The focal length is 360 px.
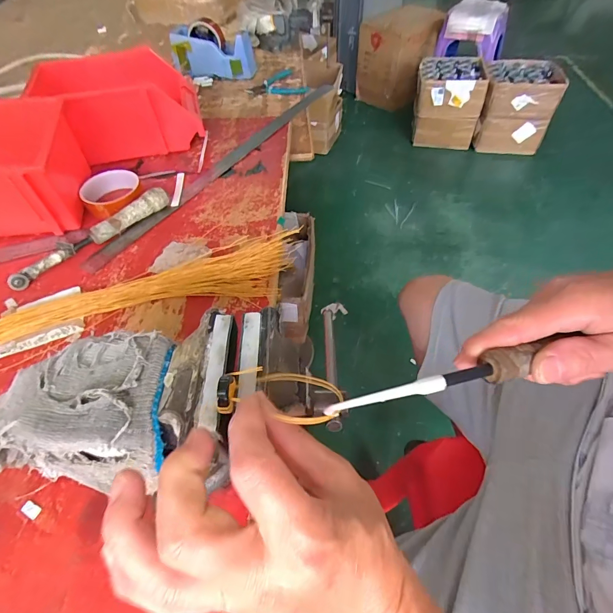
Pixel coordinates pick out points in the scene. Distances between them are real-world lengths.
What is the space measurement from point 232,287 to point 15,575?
0.31m

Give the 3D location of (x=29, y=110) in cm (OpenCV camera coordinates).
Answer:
(-38.0, -27.0, 49.6)

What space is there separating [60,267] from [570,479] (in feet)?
2.04

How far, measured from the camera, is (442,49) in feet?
6.73

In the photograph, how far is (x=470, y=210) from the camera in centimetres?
171.9

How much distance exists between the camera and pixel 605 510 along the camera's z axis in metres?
0.29

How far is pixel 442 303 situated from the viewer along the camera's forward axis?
61.1cm

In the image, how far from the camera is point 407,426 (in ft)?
3.59

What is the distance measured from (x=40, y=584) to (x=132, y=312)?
25.2 cm

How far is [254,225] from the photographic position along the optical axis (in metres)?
0.52

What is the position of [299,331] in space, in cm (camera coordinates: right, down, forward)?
(-1.8, 6.2, 90.0)

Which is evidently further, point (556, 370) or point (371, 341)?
point (371, 341)

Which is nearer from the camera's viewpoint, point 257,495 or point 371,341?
point 257,495

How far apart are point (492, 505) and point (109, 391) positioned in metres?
0.39

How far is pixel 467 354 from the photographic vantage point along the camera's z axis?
0.773 feet

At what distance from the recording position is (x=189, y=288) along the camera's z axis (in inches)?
16.90

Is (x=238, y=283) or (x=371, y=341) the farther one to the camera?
(x=371, y=341)

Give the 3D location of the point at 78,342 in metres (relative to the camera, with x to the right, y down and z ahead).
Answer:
(-0.165, 0.026, 0.261)

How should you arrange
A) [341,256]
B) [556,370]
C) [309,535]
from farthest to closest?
[341,256] → [556,370] → [309,535]

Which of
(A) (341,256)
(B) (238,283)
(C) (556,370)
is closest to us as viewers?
(C) (556,370)

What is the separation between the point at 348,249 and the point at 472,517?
50.68 inches

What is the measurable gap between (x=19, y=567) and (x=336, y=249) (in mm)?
1421

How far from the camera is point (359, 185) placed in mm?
1876
